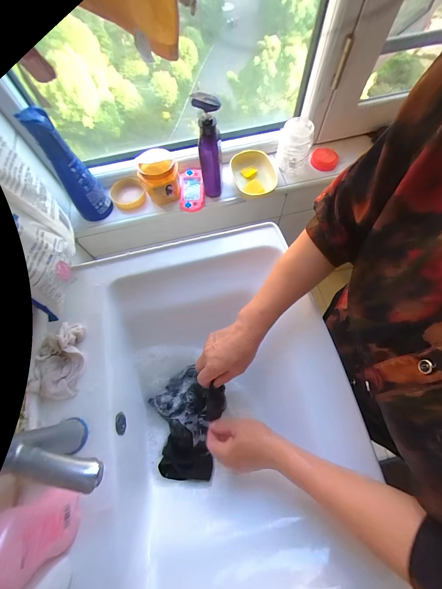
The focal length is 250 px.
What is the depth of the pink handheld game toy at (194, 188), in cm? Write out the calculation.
Edge pixels: (192, 169), (192, 212)
Physical span ≈ 11.7 cm
Span in the image = 212 − 169 = 43 px
Depth = focal length × physical span / span in the image = 250 × 11.7 / 43 = 68.0 cm
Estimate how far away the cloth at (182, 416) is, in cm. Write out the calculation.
Edge pixels: (189, 365), (188, 480)
Physical span ≈ 21.1 cm
Span in the image = √((189 − 188)² + (480 − 365)²) = 115 px
Depth = focal length × physical span / span in the image = 250 × 21.1 / 115 = 45.9 cm
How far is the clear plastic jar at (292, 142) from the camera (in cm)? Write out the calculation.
Edge pixels: (300, 116), (289, 174)
Physical span ≈ 15.3 cm
Span in the image = √((300 − 289)² + (174 − 116)²) = 59 px
Depth = focal length × physical span / span in the image = 250 × 15.3 / 59 = 64.8 cm
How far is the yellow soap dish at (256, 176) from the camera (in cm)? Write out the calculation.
Edge pixels: (231, 172), (276, 172)
Physical span ≈ 12.2 cm
Span in the image = 276 − 231 = 45 px
Depth = focal length × physical span / span in the image = 250 × 12.2 / 45 = 67.8 cm
